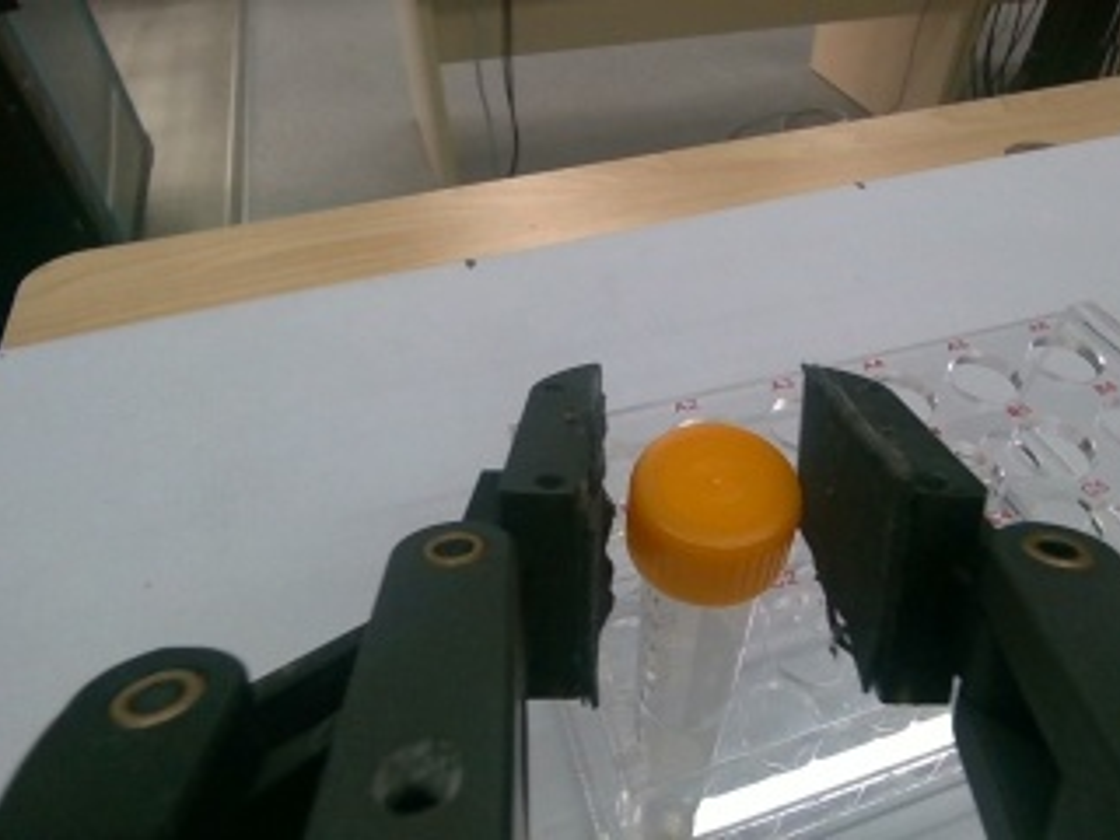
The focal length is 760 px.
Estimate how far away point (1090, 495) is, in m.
0.16
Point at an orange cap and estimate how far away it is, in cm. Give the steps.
Position in the image: (715, 495)
Endpoints: (714, 425), (714, 603)
Span in the image = 603 - 425 = 178 px
True span ≈ 1.9 cm
Distance from the camera = focal length · true span / span in the image = 760 · 1.9 / 178 = 8.1 cm
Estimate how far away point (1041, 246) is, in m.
0.35
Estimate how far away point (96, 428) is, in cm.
26.1
